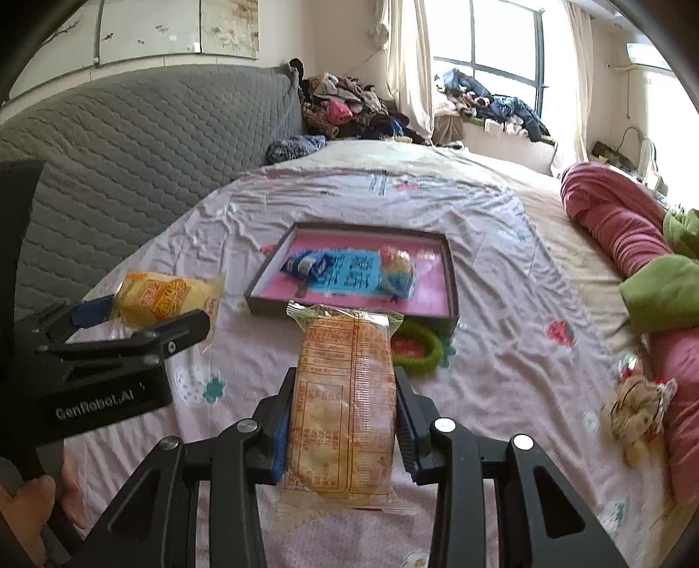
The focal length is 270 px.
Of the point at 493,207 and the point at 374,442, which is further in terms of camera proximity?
the point at 493,207

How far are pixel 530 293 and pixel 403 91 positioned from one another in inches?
93.46

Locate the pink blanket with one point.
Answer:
(612, 219)

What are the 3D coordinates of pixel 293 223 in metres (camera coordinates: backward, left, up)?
(-0.523, 0.108, 0.167)

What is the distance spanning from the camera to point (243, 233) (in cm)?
55.6

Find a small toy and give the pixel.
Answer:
[634, 406]

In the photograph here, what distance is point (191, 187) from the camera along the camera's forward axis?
0.755 metres

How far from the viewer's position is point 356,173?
2.731 feet

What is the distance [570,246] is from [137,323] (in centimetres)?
86.6

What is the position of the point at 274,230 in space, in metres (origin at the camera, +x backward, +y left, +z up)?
(-0.563, 0.160, 0.167)

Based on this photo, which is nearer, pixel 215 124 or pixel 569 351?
pixel 569 351

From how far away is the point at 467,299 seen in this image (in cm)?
39.3

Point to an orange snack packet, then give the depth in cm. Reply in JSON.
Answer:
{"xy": [345, 406], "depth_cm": 9.0}

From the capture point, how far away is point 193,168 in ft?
2.452

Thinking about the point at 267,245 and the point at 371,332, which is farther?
the point at 267,245

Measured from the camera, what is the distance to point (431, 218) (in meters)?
0.568

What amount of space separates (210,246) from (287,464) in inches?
22.36

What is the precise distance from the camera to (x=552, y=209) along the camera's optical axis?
0.716 meters

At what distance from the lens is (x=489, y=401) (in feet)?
0.854

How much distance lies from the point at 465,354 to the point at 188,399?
13.80 inches
